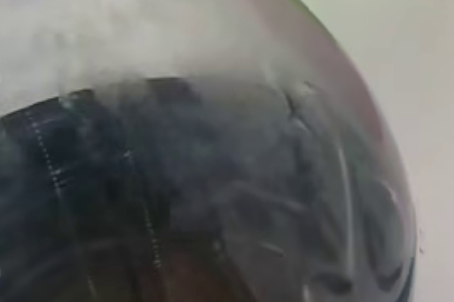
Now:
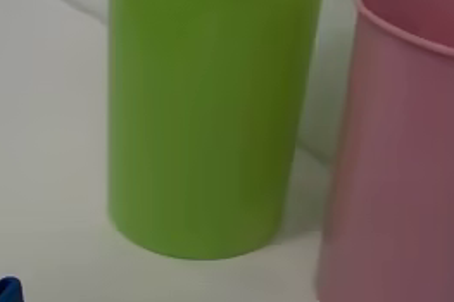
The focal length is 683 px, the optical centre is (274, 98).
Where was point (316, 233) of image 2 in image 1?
out of view
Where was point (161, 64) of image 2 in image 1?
out of view
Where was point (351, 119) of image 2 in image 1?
out of view
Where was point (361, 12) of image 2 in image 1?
out of view
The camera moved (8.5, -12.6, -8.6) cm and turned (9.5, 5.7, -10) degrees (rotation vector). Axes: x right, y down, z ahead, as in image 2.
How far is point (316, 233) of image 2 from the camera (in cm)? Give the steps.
Same point in image 1: out of view, so can't triangulate
Depth by eye: about 56.9 cm
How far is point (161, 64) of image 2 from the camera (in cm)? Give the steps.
Same point in image 1: out of view, so can't triangulate
Depth by eye: about 45.3 cm
